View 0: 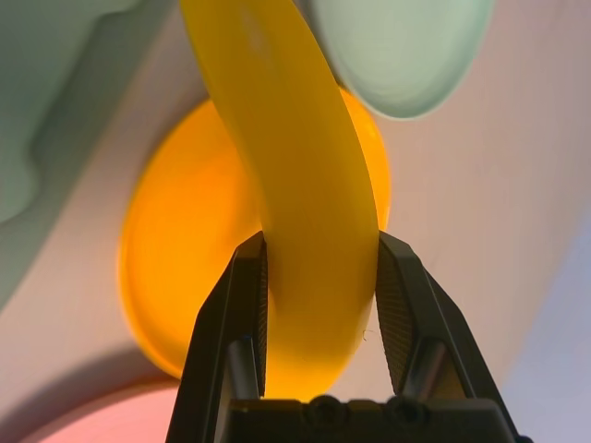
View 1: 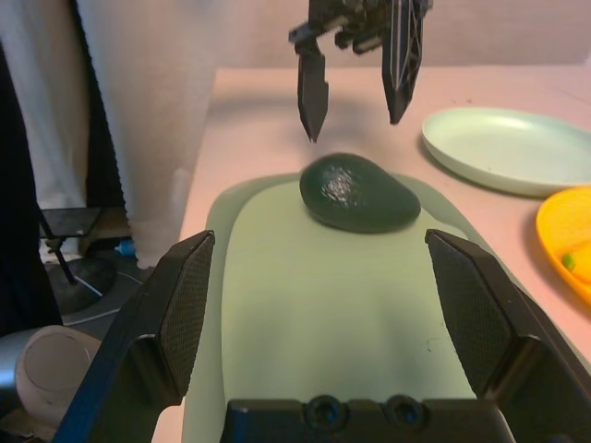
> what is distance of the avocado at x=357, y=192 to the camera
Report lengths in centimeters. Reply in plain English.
From the viewpoint of this photo, the avocado at x=357, y=192 is 27.1 centimetres away.
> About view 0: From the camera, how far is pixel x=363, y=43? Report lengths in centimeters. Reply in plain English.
Pixel x=363, y=43 has a depth from the camera of 23.4 centimetres.
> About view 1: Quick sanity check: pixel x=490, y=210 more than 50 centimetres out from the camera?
No
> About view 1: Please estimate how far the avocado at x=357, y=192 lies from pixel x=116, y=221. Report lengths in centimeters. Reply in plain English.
As the crow flies, the avocado at x=357, y=192 to pixel x=116, y=221 is 96.1 centimetres.
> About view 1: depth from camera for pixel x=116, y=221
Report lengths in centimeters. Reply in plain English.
Measured from the camera, pixel x=116, y=221 is 105.5 centimetres away.
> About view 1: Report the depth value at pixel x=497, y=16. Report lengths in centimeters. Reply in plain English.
Seen from the camera, pixel x=497, y=16 lies at a depth of 74.3 centimetres.
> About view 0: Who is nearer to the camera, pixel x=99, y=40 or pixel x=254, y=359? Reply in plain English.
Weighing pixel x=99, y=40 against pixel x=254, y=359 for camera distance, the nearer is pixel x=254, y=359.
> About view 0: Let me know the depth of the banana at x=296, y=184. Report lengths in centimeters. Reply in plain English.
The banana at x=296, y=184 lies at roughly 10.2 centimetres from the camera.
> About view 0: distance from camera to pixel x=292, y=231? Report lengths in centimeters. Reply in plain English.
Pixel x=292, y=231 lies at roughly 10.6 centimetres from the camera.
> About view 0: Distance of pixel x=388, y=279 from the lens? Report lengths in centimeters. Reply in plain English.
Seen from the camera, pixel x=388, y=279 lies at a depth of 10.4 centimetres.
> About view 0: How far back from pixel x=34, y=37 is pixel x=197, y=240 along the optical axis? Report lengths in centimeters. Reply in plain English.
The range offset of pixel x=197, y=240 beyond pixel x=34, y=37 is 7.0 centimetres.
